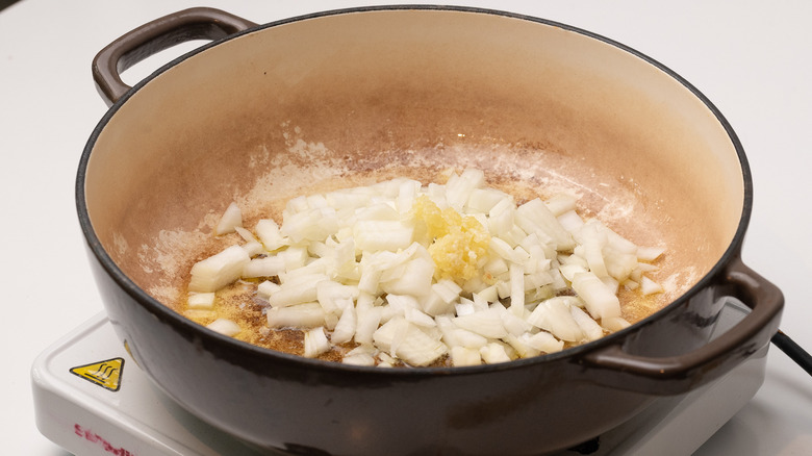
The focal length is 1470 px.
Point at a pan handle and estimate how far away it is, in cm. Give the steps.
Position in the image: (703, 356)
Endpoints: (609, 385), (782, 300)
Size in the image = sqrt((782 - 609)**2 + (385 - 300)**2) = 193 px
Actual size ~ 6.9 cm
Depth = focal length * actual size / size in the image = 1470 * 6.9 / 193 = 52.6 cm
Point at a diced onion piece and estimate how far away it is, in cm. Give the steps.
Position in the image: (218, 270)
Endpoints: (188, 287), (247, 253)
Size in the image = sqrt((247 - 188)**2 + (287 - 253)**2) = 68 px
Actual size ~ 3.1 cm
Depth = focal length * actual size / size in the image = 1470 * 3.1 / 68 = 67.0 cm
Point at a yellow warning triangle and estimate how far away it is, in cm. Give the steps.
Position in the image: (102, 373)
Endpoints: (71, 372), (121, 374)
Size in the image = sqrt((121 - 71)**2 + (374 - 372)**2) = 50 px
Actual size ~ 2.1 cm
Depth = focal length * actual size / size in the image = 1470 * 2.1 / 50 = 61.7 cm
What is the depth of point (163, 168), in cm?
70.0
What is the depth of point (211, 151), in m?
0.73
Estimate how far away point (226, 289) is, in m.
0.67
